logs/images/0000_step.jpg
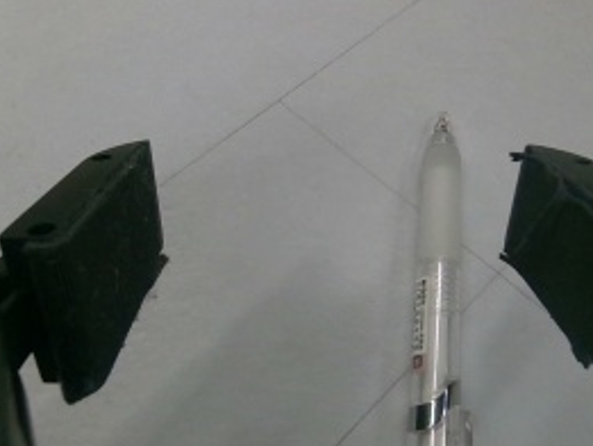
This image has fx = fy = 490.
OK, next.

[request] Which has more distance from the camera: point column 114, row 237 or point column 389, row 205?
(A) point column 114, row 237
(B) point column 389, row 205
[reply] B
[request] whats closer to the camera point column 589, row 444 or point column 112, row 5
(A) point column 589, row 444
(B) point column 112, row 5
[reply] A
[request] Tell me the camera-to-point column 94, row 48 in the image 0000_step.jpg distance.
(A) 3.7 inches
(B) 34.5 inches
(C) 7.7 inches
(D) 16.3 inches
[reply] C
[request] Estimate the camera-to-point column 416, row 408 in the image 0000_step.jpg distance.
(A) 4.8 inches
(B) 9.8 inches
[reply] A
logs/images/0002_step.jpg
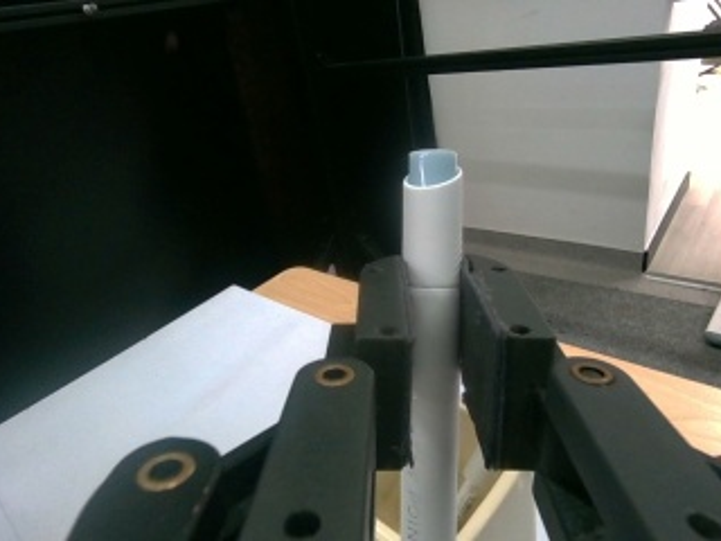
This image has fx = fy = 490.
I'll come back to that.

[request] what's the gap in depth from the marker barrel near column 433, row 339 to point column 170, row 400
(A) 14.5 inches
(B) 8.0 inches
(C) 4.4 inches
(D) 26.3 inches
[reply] A
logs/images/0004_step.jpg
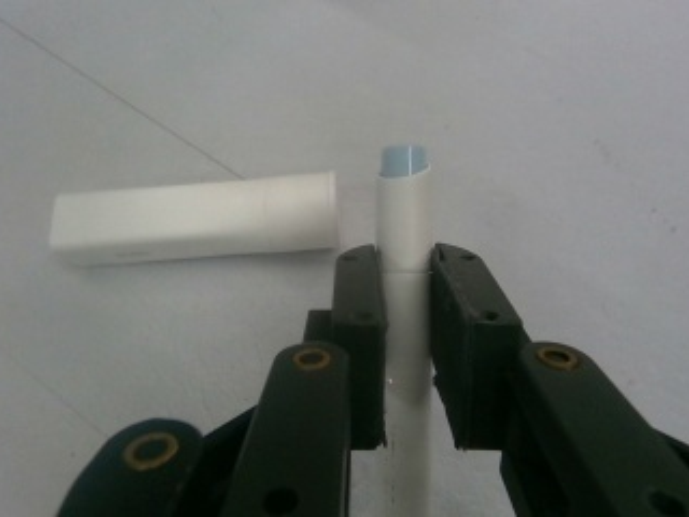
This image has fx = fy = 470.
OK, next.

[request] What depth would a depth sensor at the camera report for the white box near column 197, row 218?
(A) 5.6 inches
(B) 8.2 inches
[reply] A
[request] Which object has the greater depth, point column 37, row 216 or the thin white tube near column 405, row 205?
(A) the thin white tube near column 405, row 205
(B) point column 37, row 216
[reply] B
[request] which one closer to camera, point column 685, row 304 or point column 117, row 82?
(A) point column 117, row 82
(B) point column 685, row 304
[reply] B
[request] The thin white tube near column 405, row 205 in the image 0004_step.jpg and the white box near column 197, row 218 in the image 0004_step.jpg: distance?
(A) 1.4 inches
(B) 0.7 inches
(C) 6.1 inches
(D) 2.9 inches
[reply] D
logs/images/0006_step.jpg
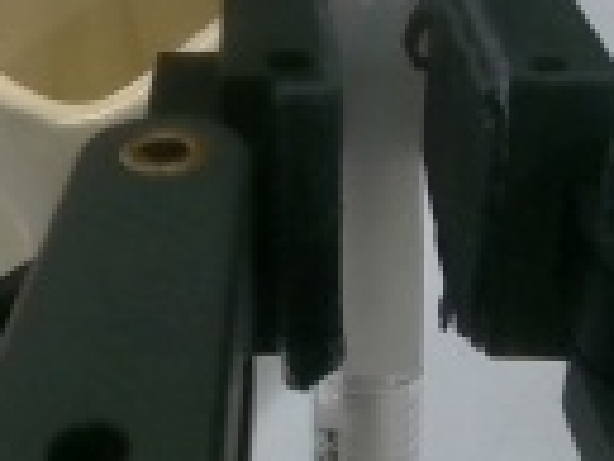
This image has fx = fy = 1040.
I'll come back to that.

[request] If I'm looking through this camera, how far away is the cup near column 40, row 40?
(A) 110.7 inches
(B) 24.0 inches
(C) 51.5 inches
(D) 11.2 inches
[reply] D
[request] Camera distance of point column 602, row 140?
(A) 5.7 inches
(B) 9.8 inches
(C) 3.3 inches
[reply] C
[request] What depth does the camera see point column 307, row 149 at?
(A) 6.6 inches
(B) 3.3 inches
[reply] B
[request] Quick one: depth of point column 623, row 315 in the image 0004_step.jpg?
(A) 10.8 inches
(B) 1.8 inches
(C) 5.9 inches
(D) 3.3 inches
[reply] C
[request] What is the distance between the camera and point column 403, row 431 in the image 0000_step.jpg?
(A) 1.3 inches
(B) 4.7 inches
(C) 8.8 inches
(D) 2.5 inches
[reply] B
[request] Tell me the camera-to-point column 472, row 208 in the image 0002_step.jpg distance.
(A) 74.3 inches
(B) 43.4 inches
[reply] A
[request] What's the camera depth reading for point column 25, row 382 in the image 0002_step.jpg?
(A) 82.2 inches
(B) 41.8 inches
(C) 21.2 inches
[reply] B
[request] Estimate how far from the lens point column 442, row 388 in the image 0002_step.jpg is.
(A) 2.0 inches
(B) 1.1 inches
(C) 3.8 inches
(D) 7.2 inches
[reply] C
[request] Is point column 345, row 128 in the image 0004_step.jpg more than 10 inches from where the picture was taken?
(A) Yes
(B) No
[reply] B
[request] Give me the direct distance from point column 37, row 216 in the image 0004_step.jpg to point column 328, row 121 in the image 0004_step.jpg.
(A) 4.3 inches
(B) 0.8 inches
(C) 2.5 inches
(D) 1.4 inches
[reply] A
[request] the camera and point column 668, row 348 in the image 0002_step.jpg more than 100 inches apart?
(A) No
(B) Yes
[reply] A
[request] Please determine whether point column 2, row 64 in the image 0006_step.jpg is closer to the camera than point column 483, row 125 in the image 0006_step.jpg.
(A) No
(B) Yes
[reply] A
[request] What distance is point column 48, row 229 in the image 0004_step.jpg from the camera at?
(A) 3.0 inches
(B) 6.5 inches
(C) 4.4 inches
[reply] B
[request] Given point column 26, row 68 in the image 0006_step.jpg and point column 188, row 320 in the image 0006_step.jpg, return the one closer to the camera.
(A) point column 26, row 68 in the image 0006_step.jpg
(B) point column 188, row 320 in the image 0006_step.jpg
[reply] B
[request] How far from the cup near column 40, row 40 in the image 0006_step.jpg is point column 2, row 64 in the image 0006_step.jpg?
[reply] 0.5 inches
